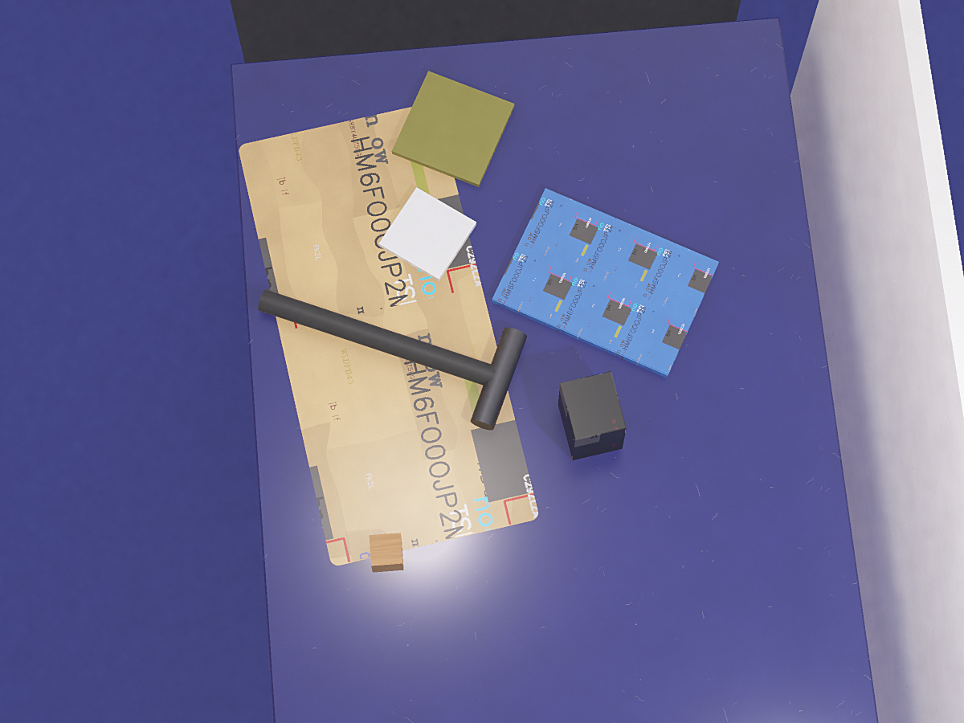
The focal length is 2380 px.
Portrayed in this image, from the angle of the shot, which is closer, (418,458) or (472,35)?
(418,458)

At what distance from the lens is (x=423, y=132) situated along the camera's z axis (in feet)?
8.723

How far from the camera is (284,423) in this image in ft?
8.429

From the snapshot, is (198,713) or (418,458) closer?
(418,458)

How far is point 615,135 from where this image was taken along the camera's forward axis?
2.666 meters

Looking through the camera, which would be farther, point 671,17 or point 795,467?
point 671,17

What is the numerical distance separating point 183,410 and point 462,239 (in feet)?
3.096

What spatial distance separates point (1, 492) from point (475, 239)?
1085 mm

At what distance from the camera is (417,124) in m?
2.662

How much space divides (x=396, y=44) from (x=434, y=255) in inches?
22.40

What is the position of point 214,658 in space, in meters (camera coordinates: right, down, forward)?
(-0.374, 0.416, 3.340)

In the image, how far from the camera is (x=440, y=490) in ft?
8.355

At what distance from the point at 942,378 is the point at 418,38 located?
1089 millimetres

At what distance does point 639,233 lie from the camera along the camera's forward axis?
262.0 centimetres

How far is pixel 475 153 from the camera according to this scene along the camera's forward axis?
2.651 m

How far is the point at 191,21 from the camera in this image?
3.626 metres

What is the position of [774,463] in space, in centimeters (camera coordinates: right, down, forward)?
(31.4, 11.0, 255.4)

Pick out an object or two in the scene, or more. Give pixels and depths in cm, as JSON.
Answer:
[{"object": "tile", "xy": [453, 128], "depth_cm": 266.0}, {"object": "block", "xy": [386, 552], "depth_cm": 249.3}]
